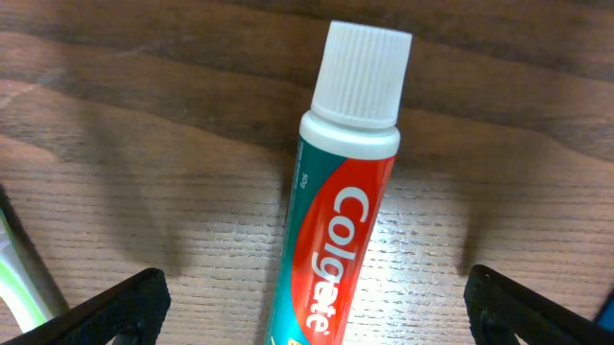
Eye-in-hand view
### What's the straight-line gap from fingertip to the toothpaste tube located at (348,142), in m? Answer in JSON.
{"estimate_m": 0.053}

